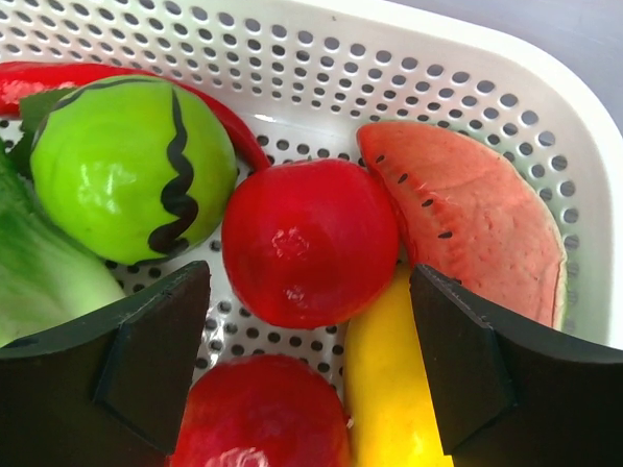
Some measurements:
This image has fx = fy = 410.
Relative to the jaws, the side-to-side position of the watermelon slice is 7.3 centimetres to the right.
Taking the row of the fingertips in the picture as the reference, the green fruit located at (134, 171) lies above it.
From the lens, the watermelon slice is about 17.9 centimetres away.
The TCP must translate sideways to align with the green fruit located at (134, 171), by 6.4 centimetres to the left.
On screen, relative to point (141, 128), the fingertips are lower.
